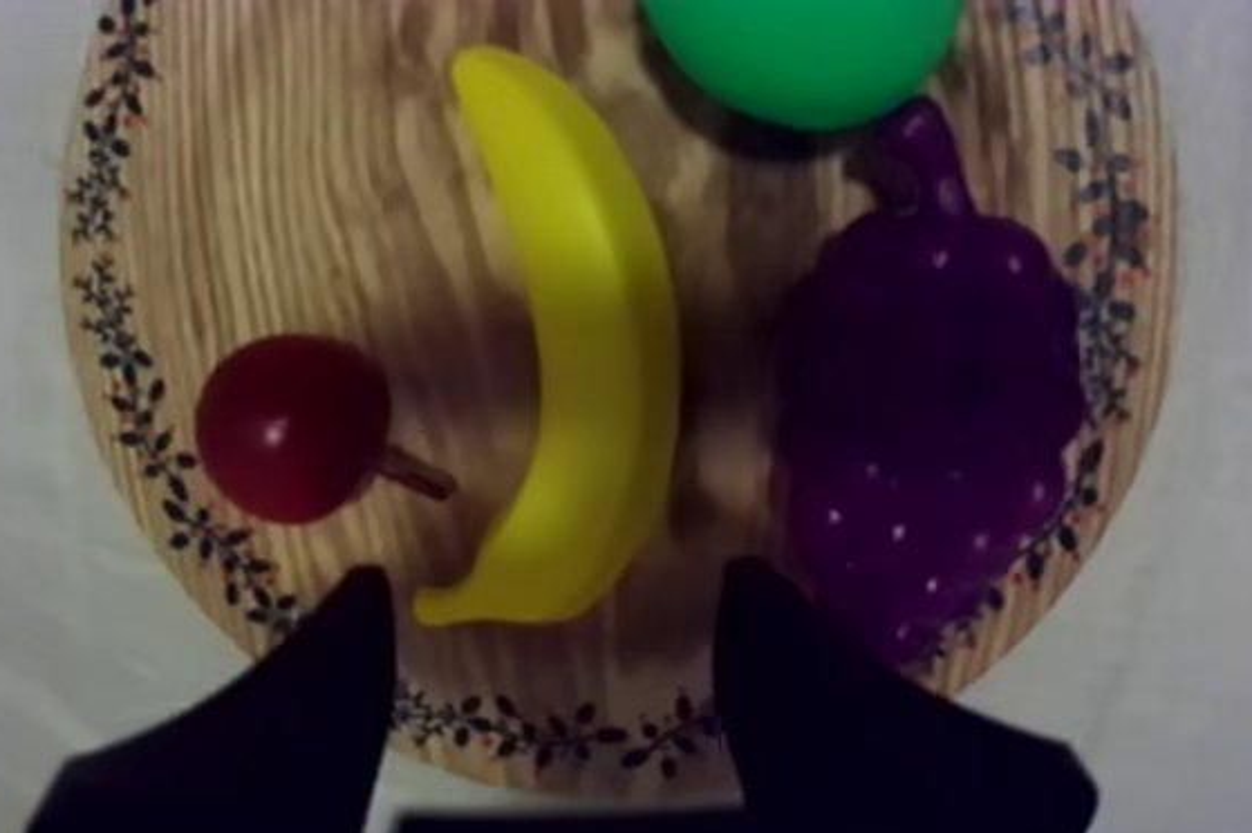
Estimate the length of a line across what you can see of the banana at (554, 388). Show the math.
True span ≈ 13.6 cm
Opposite edges: (538, 622), (576, 95)
Span in the image = √((576 − 538)² + (622 − 95)²) = 528 px
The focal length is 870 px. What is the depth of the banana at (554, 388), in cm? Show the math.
Depth = focal length × true span ÷ span in the image = 870 × 13.6 ÷ 528 = 22.4 cm
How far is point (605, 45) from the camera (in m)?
0.214
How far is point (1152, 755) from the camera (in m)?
0.219
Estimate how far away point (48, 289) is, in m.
0.273
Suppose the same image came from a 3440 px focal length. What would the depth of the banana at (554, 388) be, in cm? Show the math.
Depth = focal length × true span ÷ span in the image = 3440 × 13.6 ÷ 528 = 88.6 cm
